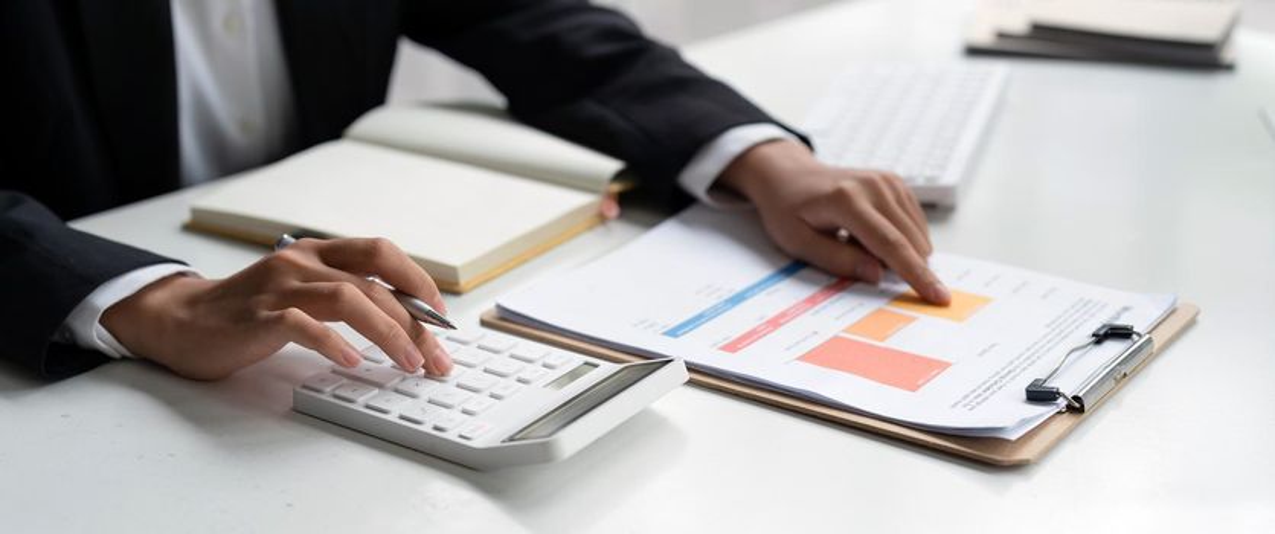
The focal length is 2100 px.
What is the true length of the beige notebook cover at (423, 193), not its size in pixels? About 25.7 cm.
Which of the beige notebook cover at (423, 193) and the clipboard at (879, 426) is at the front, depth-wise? The clipboard.
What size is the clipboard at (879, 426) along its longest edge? About 32.0 cm.
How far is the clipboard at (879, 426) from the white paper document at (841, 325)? About 12.4 cm.
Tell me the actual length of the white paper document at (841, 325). About 32.9 cm.
